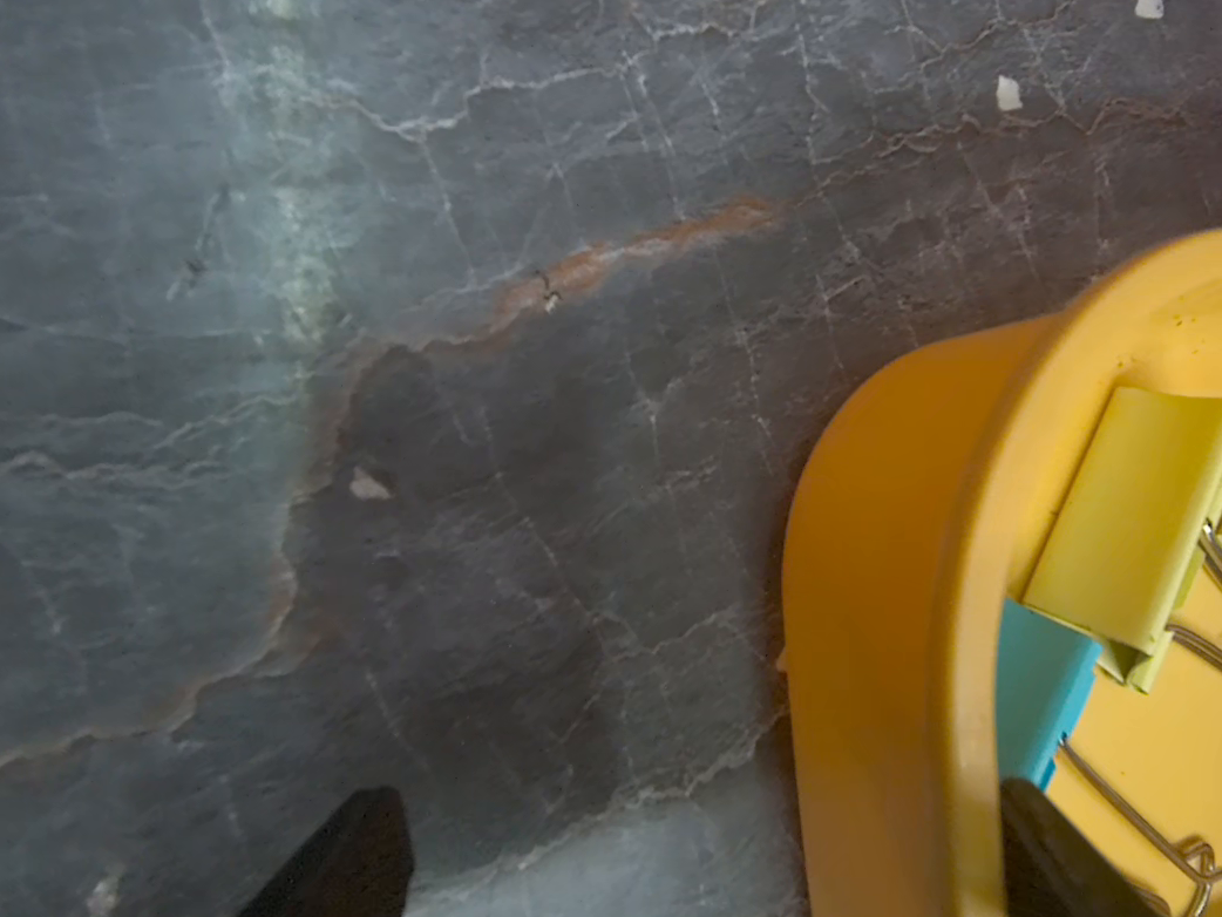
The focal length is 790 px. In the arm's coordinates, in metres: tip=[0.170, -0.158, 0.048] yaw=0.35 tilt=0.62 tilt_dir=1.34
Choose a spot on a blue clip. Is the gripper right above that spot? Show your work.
Blue clip: at (1046, 656)
Where the gripper would land: (604, 701)
Error right in the image ≈ 0.072 m
Error up in the image ≈ 0.006 m
Image right, in the arm's axes = (cos(yaw), sin(yaw)) = (cos(0.35), sin(0.35)) = (0.939, 0.343)
Image up, in the arm's axes = (-sin(yaw), cos(yaw)) = (-0.343, 0.939)
Move = error right × image right + error up × image up = 0.072 × (0.939, 0.343) + 0.006 × (-0.343, 0.939) = (0.066, 0.030) m
New position = tip + move = (0.170, -0.158) + (0.066, 0.030) = (0.236, -0.128) m
Distance to move = √(0.066² + 0.030²) = 0.072 m
Lined up (within 0.02 m)? 0.072 ≥ 0.02, so no
